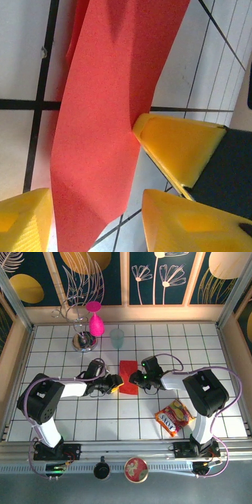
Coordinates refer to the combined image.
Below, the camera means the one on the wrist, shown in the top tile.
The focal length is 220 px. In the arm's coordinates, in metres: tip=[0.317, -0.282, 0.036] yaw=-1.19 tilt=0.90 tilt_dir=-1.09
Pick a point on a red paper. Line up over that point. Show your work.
Red paper: at (105, 111)
Going straight down, the gripper lands at: (59, 178)
Offset right in the picture ≈ 0.035 m
Offset up in the picture ≈ 0.025 m
Picture right, in the arm's axes = (cos(yaw), sin(yaw)) = (cos(-1.19), sin(-1.19)) = (0.372, -0.928)
Picture up, in the arm's axes = (-sin(yaw), cos(yaw)) = (0.928, 0.372)
Move = offset right * picture right + offset up * picture up = 0.035 * (0.372, -0.928) + 0.025 * (0.928, 0.372) = (0.036, -0.023) m
New position = tip + move = (0.317, -0.282) + (0.036, -0.023) = (0.353, -0.305) m
Distance to move = sqrt(0.036^2 + (-0.023)^2) = 0.043 m
Lined up before the move (within 0.02 m)? 0.043 >= 0.02, so no
